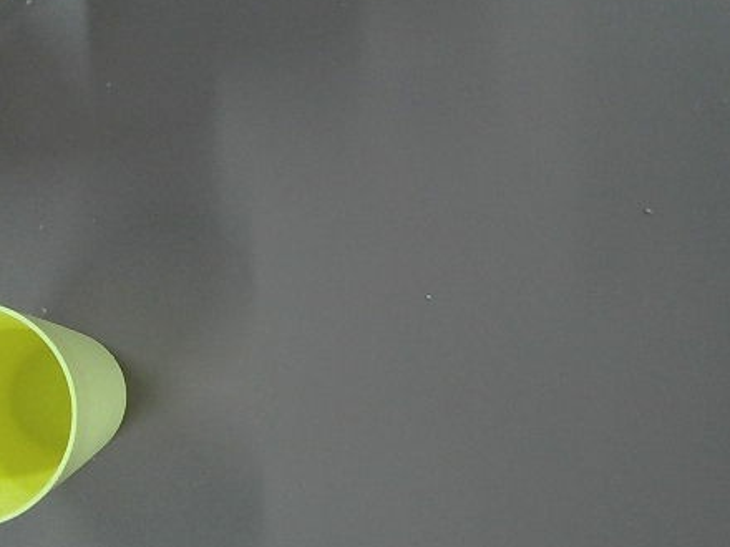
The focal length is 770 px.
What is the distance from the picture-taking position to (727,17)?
0.343 meters

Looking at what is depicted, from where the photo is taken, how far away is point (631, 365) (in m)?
0.331

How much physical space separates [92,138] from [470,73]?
16.9 cm

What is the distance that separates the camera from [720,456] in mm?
327

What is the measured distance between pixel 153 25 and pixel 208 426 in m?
0.179

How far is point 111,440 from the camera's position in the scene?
0.333m

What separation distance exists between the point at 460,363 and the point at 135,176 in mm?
165

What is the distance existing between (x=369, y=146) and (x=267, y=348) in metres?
0.099

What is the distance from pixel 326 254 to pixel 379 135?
5.7 centimetres

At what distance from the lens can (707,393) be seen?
1.081 feet

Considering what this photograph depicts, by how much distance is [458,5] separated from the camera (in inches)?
13.61

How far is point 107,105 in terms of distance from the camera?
13.61 inches

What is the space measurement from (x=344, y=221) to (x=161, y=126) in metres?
0.091

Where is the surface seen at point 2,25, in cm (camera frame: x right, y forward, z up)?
(-16.1, 35.0, 11.0)

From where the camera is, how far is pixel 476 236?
337 mm

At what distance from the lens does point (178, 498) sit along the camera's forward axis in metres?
0.330

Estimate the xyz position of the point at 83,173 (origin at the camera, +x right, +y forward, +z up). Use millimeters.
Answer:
(-124, 343, 44)

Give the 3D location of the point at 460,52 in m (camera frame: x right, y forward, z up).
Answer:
(0.042, 0.344, 0.096)
